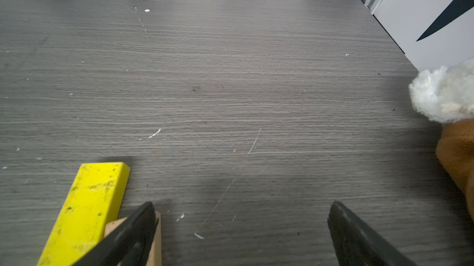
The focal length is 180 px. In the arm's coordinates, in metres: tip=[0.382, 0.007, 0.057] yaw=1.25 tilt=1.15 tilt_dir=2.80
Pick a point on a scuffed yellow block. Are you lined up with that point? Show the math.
Scuffed yellow block: at (85, 209)
Where the gripper would land if lowered vertically: (244, 224)
Error right in the image ≈ -0.104 m
Error up in the image ≈ 0.003 m
Image right, in the arm's axes = (cos(yaw), sin(yaw)) = (cos(1.25), sin(1.25)) = (0.315, 0.949)
Image up, in the arm's axes = (-sin(yaw), cos(yaw)) = (-0.949, 0.315)
Move = error right · image right + error up · image up = -0.104 · (0.315, 0.949) + 0.003 · (-0.949, 0.315) = (-0.036, -0.098) m
New position = tip + move = (0.382, 0.007) + (-0.036, -0.098) = (0.346, -0.091) m
Length of the move = √((-0.036)² + (-0.098)²) = 0.104 m
Lined up (within 0.02 m)? 0.104 ≥ 0.02, so no
